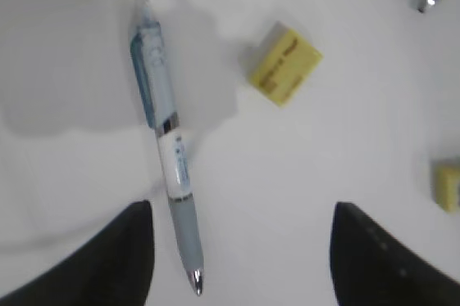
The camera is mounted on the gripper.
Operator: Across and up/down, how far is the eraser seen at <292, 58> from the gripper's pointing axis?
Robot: Move 2.4 centimeters to the right and 3.5 centimeters up.
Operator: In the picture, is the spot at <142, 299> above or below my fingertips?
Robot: The spot at <142, 299> appears below the fingertips in the picture.
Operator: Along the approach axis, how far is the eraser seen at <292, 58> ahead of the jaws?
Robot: I'd say 7.9 centimeters.
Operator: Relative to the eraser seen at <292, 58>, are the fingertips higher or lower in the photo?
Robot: The fingertips are lower in the photo.
